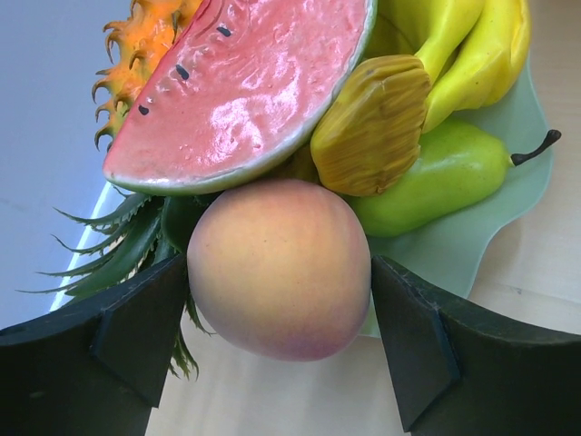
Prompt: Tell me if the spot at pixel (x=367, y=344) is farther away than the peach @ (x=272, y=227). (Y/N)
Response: Y

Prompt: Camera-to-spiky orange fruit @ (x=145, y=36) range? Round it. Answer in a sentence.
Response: Its depth is about 15 cm.

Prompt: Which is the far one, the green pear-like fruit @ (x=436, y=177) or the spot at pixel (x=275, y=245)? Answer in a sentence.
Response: The more distant is the green pear-like fruit @ (x=436, y=177).

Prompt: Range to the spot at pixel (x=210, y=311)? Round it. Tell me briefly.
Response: 12 cm from the camera.

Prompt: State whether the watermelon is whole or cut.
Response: The watermelon is cut, with its pinkish-red flesh and dark seeds showing.

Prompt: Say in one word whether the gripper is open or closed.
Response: Open

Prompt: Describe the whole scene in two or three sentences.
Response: A collection of shiny, artificial-looking fruit is heaped around a pale green dish on a light surface. It includes a watermelon slice, a peach, yellow bananas, a green pear-like fruit and a spiky orange fruit, with spiky green leaves on the left. Two dark gripper fingers reach in from the bottom on either side of the peach.

